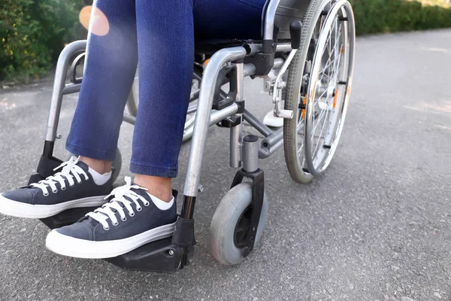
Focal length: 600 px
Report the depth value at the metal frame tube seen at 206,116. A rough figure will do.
It's about 112 cm away.
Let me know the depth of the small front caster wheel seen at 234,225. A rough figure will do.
Estimated at 122 cm.
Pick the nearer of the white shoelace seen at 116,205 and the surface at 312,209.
That would be the white shoelace seen at 116,205.
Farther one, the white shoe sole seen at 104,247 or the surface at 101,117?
The surface at 101,117 is deeper.
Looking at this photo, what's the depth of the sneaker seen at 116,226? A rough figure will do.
I'd estimate 112 cm.
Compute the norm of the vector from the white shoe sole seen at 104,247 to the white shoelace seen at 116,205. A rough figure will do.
Close to 9 cm.
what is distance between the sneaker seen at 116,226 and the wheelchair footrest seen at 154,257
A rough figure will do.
Looks like 9 cm.
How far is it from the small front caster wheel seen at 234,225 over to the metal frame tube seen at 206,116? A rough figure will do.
The distance is about 24 cm.
